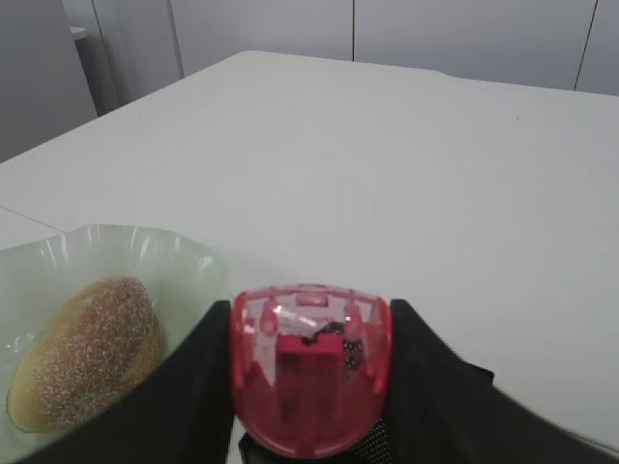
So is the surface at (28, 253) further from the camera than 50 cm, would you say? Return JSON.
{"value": false}

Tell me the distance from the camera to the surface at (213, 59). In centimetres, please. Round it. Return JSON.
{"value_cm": 112}

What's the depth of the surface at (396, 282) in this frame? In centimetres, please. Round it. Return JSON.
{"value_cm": 39}

